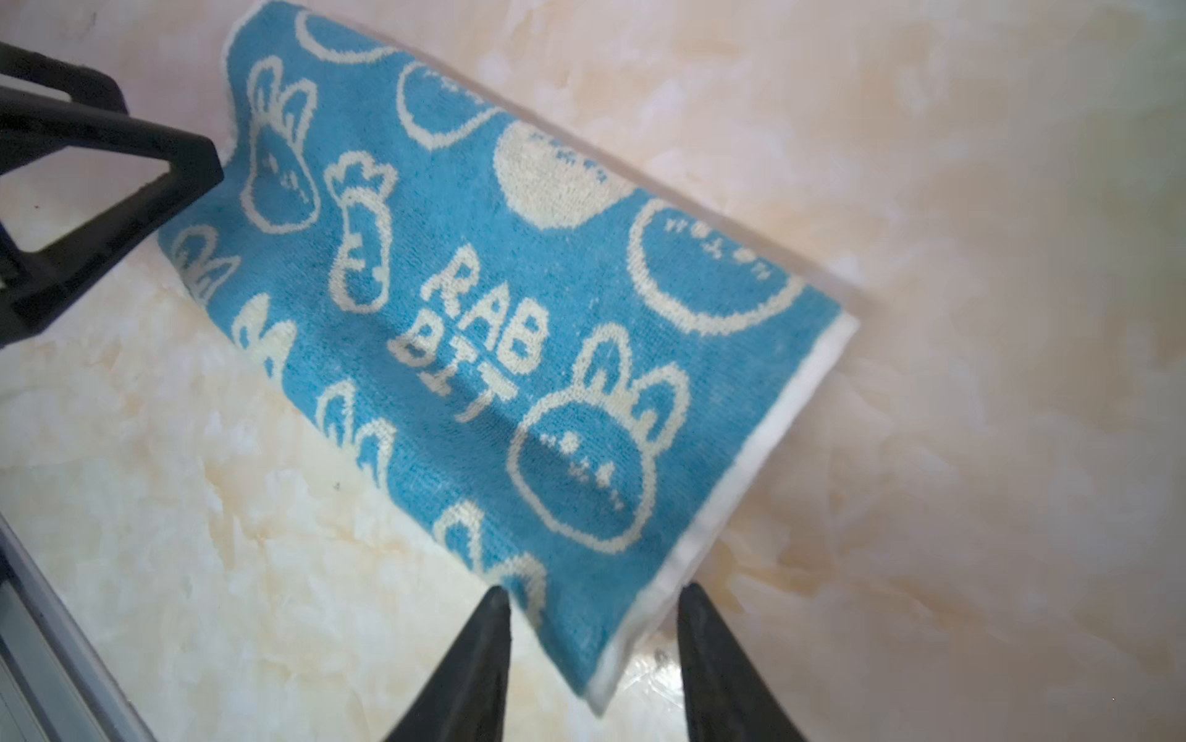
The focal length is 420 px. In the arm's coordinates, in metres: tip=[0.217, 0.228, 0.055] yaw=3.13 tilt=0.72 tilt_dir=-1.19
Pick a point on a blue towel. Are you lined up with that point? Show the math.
Blue towel: pixel (562, 364)
Where the gripper would land if lowered straight down: (627, 563)
Gap right in the image ≈ -0.016 m
Gap up in the image ≈ 0.059 m
Image right, in the arm's axes = (cos(yaw), sin(yaw)) = (cos(3.13), sin(3.13)) = (-1.000, 0.012)
Image up, in the arm's axes = (-sin(yaw), cos(yaw)) = (-0.012, -1.000)
Move = gap right · image right + gap up · image up = -0.016 · (-1.000, 0.012) + 0.059 · (-0.012, -1.000) = (0.015, -0.059) m
Target = tip + move = (0.217, 0.228) + (0.015, -0.059) = (0.232, 0.169) m
Length of the move = √(0.015² + (-0.059)²) = 0.061 m
Lined up (within 0.02 m)? 0.061 ≥ 0.02, so no
